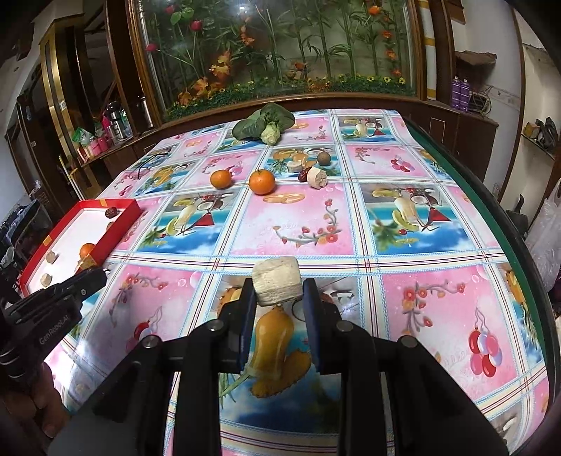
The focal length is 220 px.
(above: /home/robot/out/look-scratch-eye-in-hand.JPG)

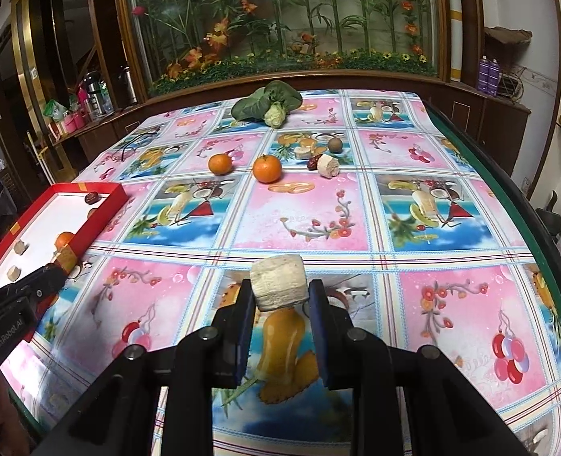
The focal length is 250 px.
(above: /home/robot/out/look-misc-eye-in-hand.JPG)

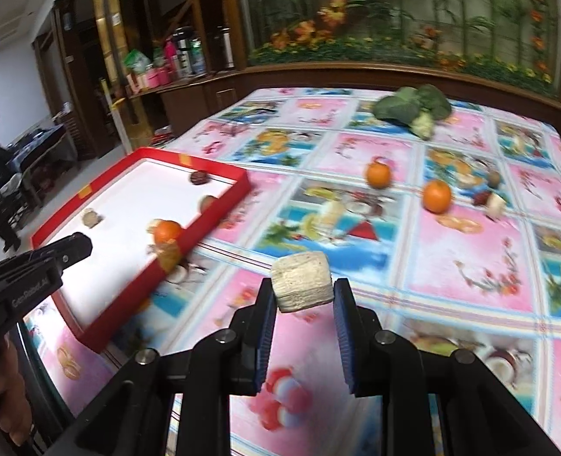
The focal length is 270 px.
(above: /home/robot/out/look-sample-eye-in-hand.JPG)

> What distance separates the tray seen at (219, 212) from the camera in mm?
Approx. 286 mm
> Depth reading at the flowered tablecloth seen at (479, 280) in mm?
Approx. 178 mm
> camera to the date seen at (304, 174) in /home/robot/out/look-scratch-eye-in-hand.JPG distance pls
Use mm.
Approx. 292 mm
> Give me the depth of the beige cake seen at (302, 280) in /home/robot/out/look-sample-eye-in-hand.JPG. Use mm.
Approx. 114 mm
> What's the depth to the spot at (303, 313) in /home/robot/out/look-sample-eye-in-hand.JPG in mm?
Approx. 195 mm
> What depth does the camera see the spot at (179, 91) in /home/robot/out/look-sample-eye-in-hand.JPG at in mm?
Approx. 1441 mm
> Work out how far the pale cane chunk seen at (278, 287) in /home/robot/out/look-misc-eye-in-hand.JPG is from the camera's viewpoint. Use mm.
Approx. 113 mm
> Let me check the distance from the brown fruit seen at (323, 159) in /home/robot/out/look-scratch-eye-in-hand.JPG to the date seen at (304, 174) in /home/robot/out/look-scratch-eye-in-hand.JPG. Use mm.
Approx. 56 mm
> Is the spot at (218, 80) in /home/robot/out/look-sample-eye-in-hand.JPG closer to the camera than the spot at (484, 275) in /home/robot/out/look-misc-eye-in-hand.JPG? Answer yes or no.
No
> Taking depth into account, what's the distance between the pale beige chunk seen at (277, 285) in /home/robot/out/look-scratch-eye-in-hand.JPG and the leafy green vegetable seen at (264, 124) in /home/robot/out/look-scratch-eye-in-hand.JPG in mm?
Approx. 395 mm
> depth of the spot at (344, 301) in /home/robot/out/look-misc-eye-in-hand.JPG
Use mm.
Approx. 172 mm
